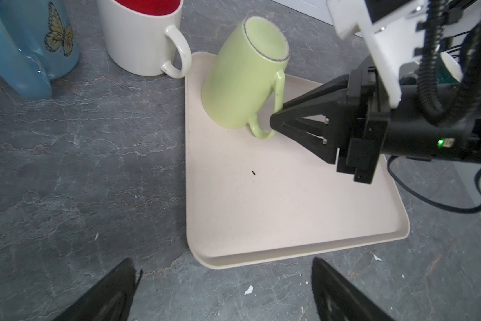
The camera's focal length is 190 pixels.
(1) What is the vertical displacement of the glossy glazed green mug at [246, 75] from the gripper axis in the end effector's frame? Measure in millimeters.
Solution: 71 up
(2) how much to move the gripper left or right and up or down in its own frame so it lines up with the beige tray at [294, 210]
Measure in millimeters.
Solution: 97 right; 90 down
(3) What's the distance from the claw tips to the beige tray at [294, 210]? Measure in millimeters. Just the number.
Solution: 192
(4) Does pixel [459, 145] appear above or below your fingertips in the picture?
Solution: above
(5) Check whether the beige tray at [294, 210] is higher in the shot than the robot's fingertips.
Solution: yes
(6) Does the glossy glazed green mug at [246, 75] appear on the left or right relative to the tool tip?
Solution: right
